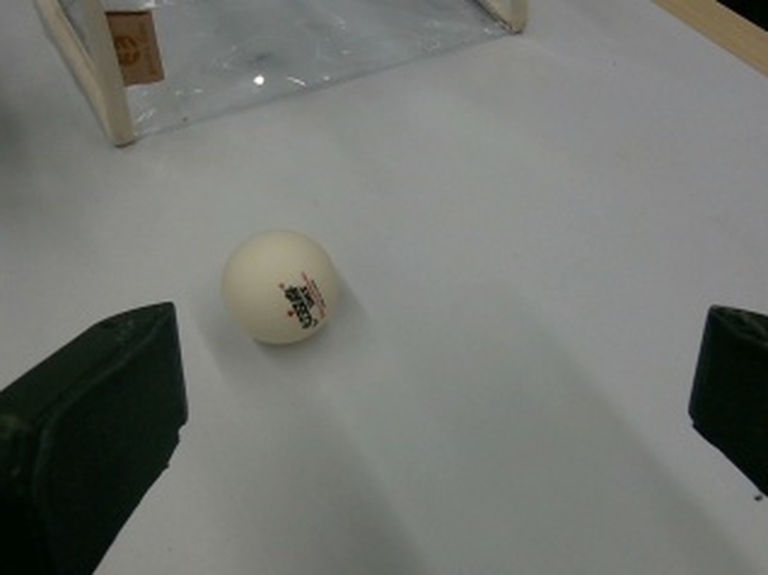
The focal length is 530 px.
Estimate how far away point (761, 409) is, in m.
0.076
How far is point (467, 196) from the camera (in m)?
0.244
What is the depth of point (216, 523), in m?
0.158
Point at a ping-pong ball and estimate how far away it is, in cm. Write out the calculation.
Pixel: (281, 283)
Endpoints: (223, 286), (336, 286)
Span in the image = 336 - 223 = 113 px
Real span ≈ 3.8 cm
Distance = focal length * real span / span in the image = 530 * 3.8 / 113 = 17.8 cm
